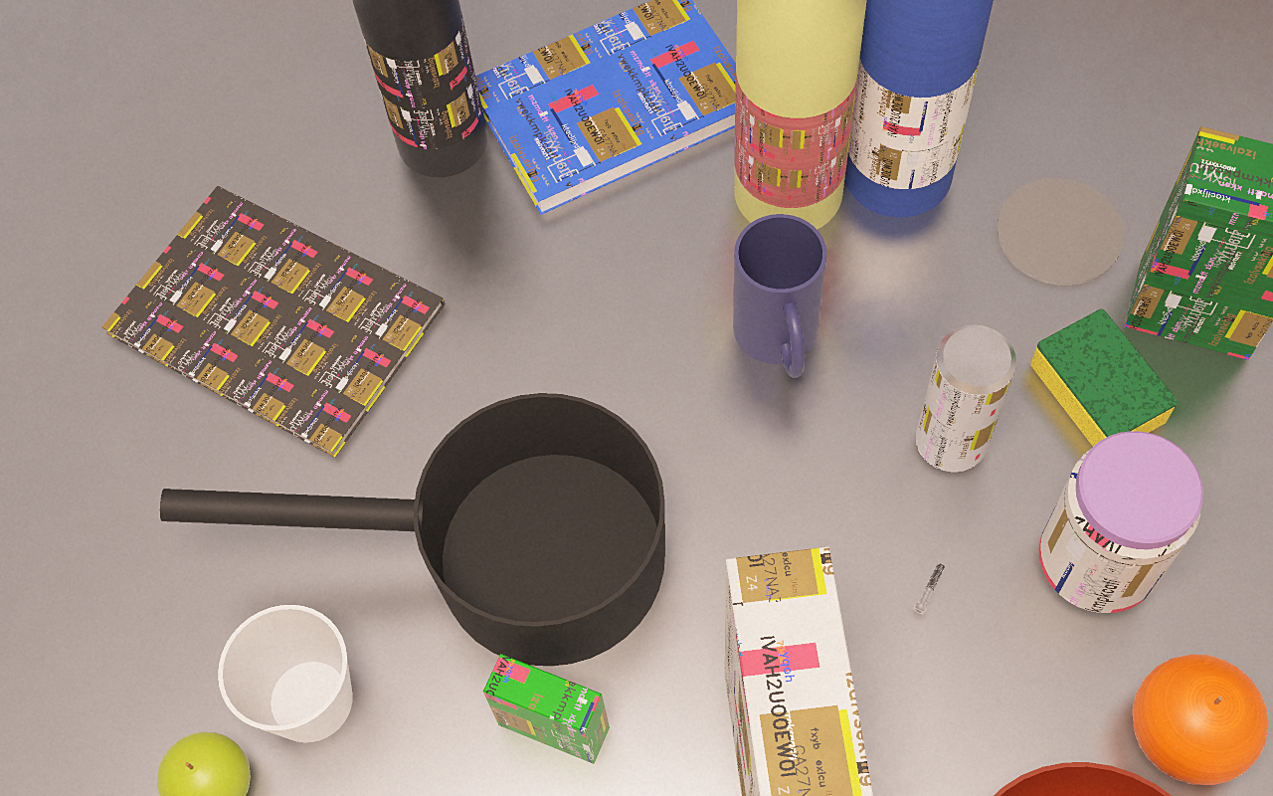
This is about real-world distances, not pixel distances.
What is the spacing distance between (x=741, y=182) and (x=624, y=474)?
0.254 metres

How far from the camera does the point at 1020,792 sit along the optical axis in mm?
1019

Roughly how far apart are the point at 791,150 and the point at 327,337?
38.4cm

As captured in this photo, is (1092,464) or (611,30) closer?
(1092,464)

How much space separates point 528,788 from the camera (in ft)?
3.549

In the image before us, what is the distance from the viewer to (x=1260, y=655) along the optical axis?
1.100m

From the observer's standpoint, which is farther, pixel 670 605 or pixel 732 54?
pixel 732 54

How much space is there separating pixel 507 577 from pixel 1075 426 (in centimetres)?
43.5

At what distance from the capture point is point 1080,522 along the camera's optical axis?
1029mm

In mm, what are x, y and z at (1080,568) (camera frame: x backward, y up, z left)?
(-1066, -114, -298)

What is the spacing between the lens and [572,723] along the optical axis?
1.014 m

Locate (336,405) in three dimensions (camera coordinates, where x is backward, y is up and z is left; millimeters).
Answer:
(-1208, -6, 228)

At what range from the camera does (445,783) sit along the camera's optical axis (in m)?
1.086

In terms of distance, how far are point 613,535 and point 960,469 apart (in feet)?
0.847

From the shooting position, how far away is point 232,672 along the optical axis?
41.70 inches

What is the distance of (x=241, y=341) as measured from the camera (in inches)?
48.71

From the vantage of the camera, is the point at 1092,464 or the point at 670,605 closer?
the point at 1092,464
